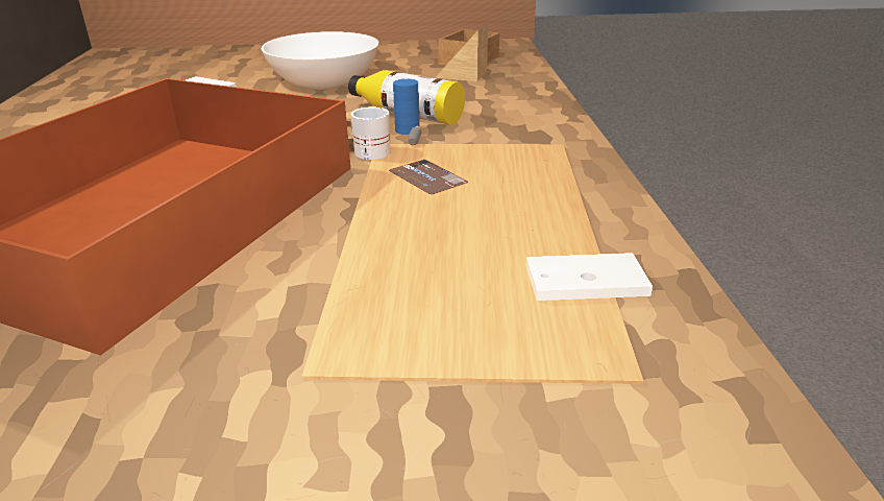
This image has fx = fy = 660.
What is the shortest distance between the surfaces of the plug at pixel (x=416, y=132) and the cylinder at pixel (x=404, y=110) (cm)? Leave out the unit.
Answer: 0.8
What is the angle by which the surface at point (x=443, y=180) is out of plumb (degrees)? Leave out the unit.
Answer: 90
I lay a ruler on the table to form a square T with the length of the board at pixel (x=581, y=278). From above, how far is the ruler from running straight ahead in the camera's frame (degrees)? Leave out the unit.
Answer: 3
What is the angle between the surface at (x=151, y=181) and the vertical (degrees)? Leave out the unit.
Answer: 90
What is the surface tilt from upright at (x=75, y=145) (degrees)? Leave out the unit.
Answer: 0
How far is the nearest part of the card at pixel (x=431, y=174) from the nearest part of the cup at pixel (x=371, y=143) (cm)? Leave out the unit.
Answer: 3.6
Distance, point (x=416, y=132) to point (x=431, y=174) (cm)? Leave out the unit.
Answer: 11.0
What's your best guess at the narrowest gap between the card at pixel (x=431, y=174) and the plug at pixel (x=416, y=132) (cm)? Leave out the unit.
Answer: 4.4
